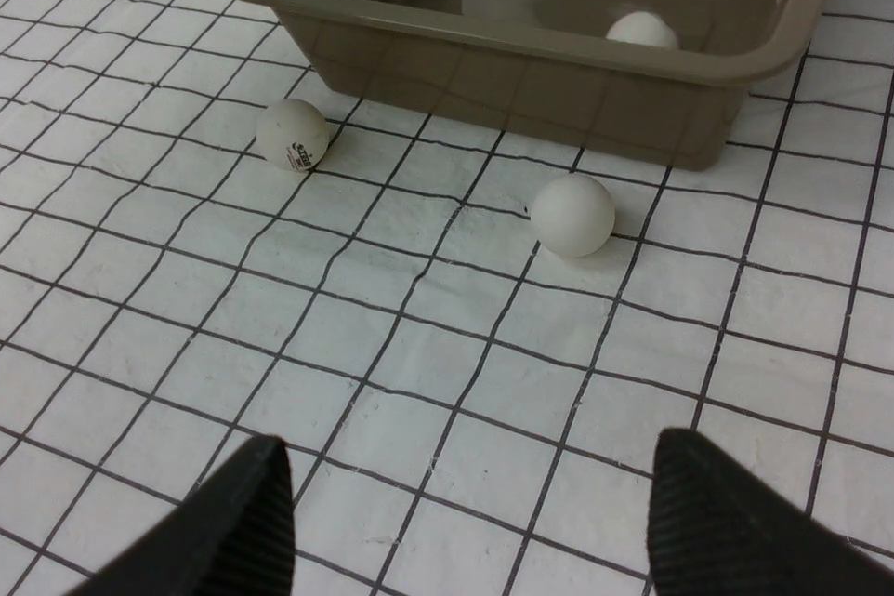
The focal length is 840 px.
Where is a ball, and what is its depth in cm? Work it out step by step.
Location: (573, 211)
Edges: (536, 232), (610, 200)
Apparent span = sqrt((610 - 536)**2 + (232 - 200)**2) = 81 px
Actual span ~ 3.7 cm
Depth = focal length * actual span / apparent span = 840 * 3.7 / 81 = 38.4 cm
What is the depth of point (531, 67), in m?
0.409
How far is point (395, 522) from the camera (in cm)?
34.1
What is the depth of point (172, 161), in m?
0.509
